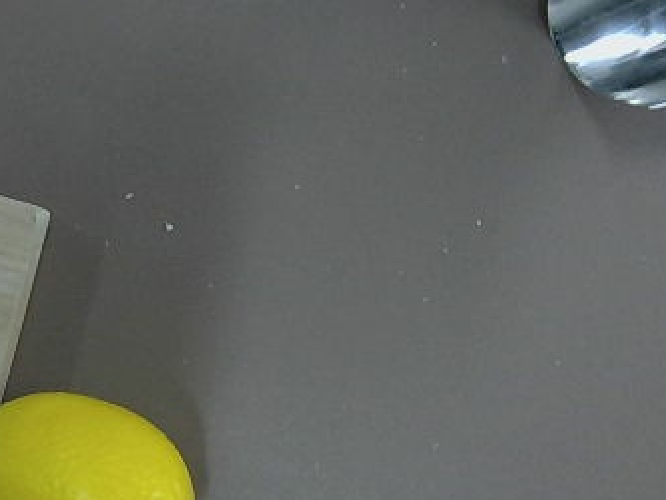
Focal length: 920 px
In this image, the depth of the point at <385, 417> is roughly 36.1 cm.
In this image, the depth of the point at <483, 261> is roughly 36.0 cm.
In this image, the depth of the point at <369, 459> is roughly 36.2 cm.
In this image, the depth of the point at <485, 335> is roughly 36.2 cm.
